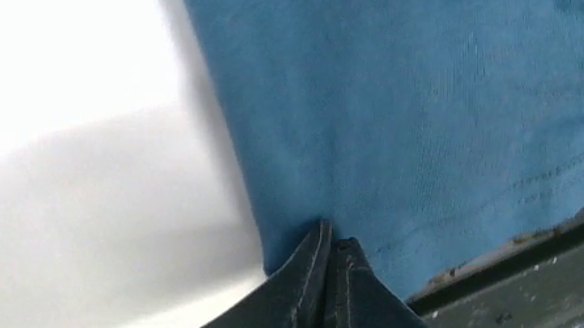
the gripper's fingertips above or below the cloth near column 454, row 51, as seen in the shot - below
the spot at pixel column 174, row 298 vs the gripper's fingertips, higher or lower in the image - lower
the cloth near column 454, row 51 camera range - 5 in
